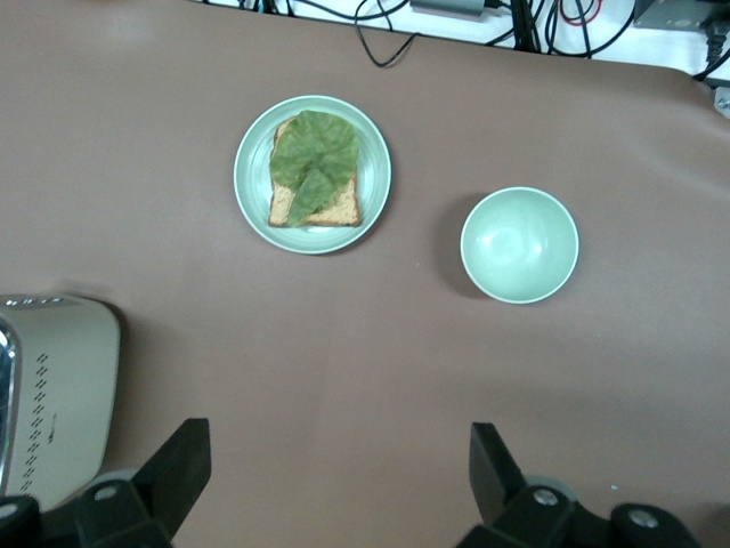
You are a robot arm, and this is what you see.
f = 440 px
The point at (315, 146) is 0.03 metres above the table.
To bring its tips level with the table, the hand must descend 0.41 metres.
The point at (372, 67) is 0.00 metres above the table.
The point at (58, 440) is 0.11 metres above the table.
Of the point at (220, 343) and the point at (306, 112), the point at (306, 112) is higher.
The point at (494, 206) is 0.03 metres above the table.
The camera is 0.57 metres above the table.
